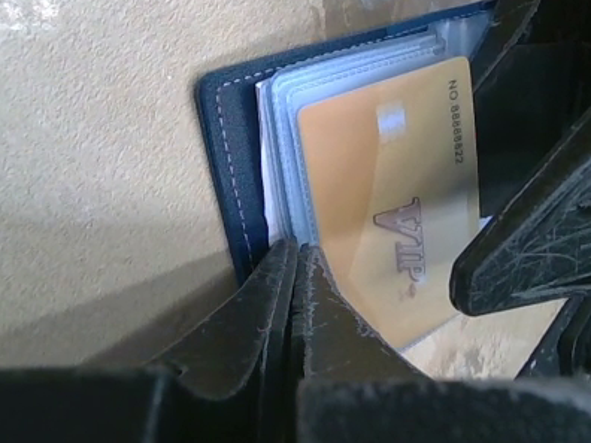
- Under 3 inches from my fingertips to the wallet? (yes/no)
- yes
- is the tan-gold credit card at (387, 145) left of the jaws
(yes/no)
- no
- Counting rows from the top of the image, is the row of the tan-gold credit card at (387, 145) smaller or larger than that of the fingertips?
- smaller
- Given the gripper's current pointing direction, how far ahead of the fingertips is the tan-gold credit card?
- 1 inch
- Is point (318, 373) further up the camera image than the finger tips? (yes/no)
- no
